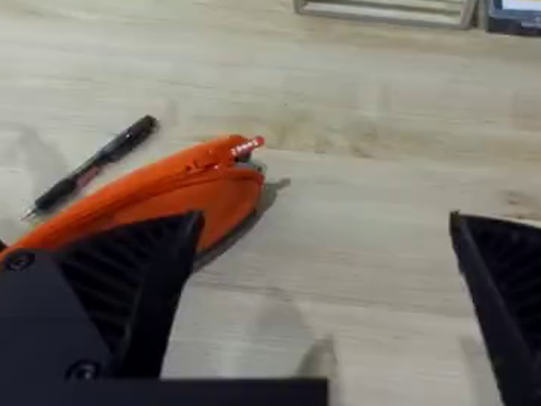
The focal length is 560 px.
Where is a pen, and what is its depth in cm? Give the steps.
Location: (140, 130)
Endpoints: (25, 218), (155, 120)
Apparent size = √((155 - 25)² + (218 - 120)²) = 163 px
True size ≈ 14.2 cm
Depth = focal length × true size / apparent size = 560 × 14.2 / 163 = 48.8 cm
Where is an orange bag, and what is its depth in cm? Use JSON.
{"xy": [204, 180], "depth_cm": 41.4}
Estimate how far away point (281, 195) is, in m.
0.500
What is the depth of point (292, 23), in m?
0.588
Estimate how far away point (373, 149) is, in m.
0.519
